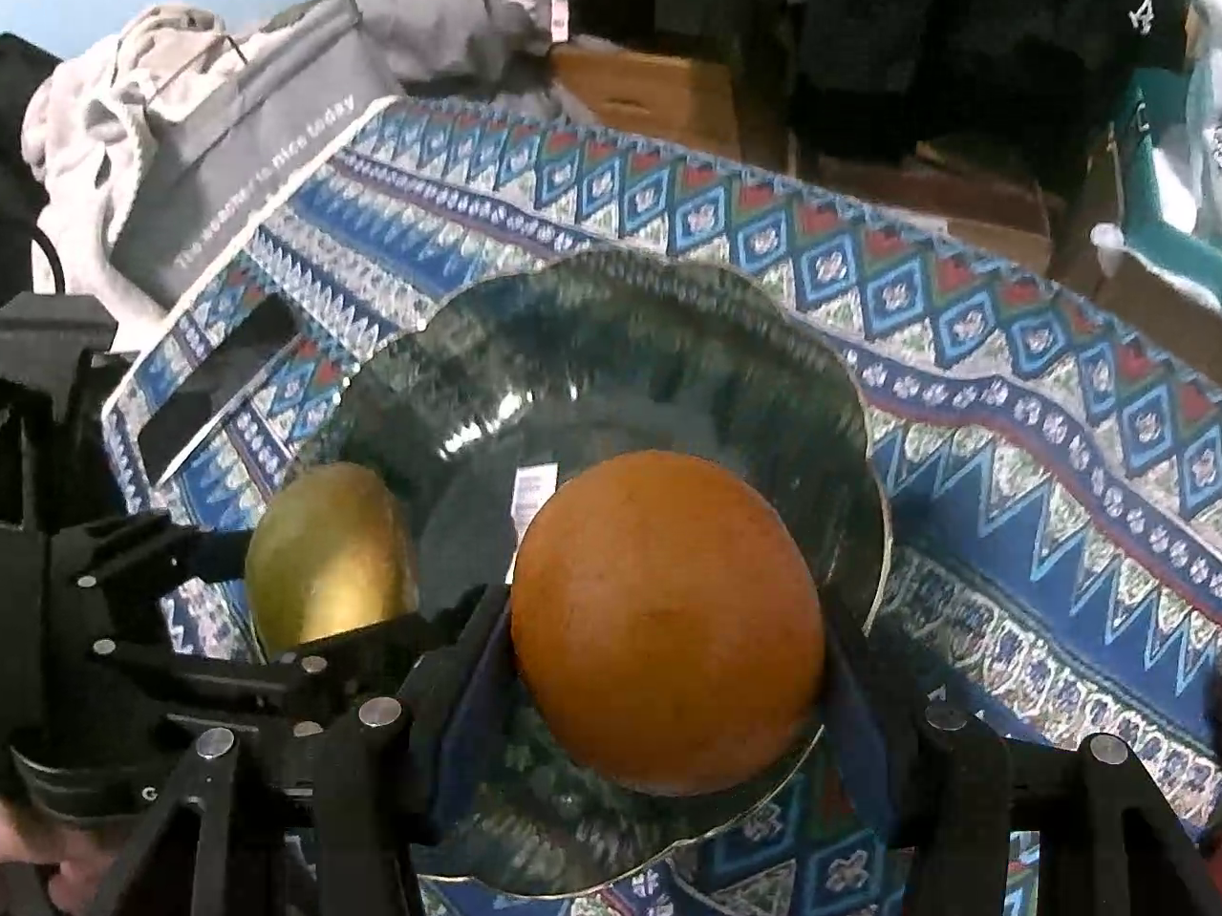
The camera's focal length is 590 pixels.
**Should the camera swing left or right to carry the yellow fruit at <329, 557> away from the centre of the view?**
right

**Suppose the planner mirrors the frame horizontally. Which side, left or right, holds the patterned cloth at <1093, 513>?**
left

**Hit the yellow fruit at <329, 557> from its left side, as seen in the image: would it move toward the picture's middle?**
yes

**Would it be wrong to say the part of the patterned cloth at <1093, 513> is in the right half of the picture?**
no

